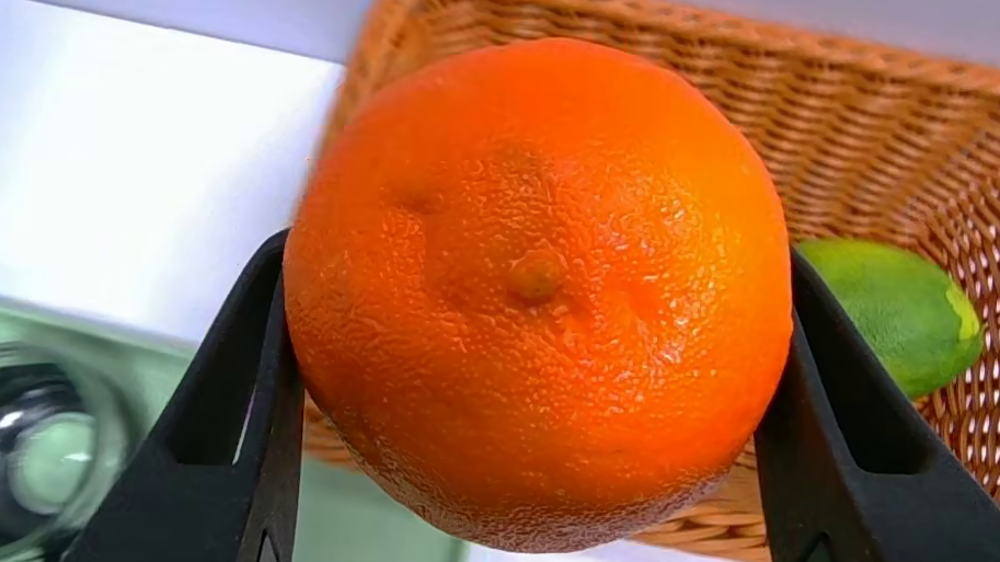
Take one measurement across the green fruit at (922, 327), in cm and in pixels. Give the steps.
Real span ≈ 5.8 cm
Opposite edges: (857, 240), (958, 375)
Span in the image = sqrt((958 - 857)^2 + (375 - 240)^2) = 169 px
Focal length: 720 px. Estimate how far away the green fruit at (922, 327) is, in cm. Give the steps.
Depth = focal length * real span / span in the image = 720 * 5.8 / 169 = 24.7 cm
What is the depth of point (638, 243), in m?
0.083
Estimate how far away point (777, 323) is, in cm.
9.2
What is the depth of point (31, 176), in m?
0.356
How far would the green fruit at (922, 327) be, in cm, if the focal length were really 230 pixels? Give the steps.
Depth = focal length * real span / span in the image = 230 * 5.8 / 169 = 7.9 cm
